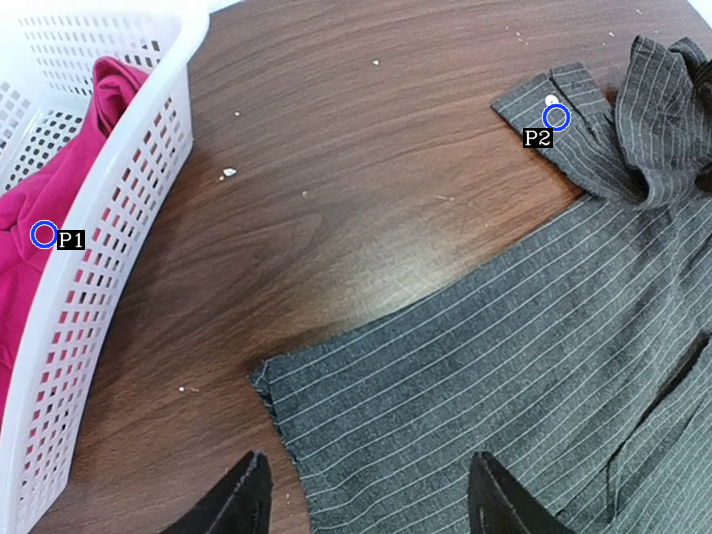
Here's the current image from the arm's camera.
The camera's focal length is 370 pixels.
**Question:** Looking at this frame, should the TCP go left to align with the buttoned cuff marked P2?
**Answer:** no

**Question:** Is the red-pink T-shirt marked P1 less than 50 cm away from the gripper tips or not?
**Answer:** yes

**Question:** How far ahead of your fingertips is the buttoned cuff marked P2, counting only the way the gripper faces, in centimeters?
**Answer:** 22.0 cm

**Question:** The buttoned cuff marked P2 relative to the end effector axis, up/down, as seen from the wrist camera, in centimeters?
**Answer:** up 9.9 cm

